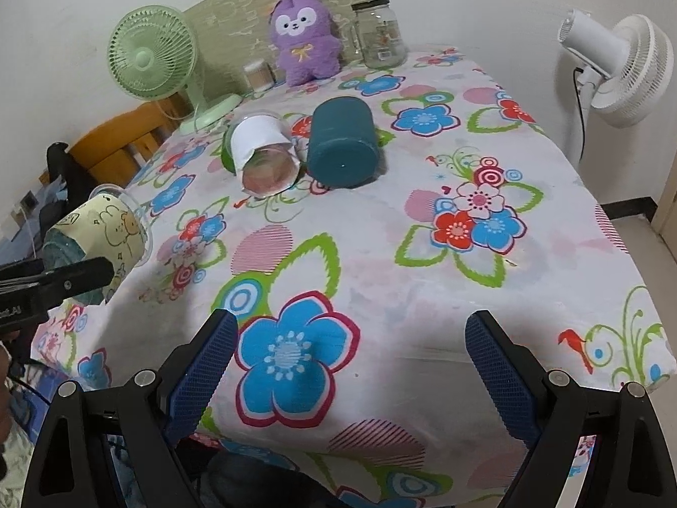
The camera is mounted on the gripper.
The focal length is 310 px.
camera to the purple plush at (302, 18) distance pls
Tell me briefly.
About 52.4 cm from the camera.
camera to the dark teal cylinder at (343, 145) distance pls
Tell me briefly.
About 24.7 cm from the camera.
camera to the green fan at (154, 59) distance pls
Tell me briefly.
About 45.1 cm from the camera.
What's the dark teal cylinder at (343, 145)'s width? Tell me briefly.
Approximately 5.9 cm.
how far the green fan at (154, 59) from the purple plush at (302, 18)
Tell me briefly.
Looks like 31.4 cm.
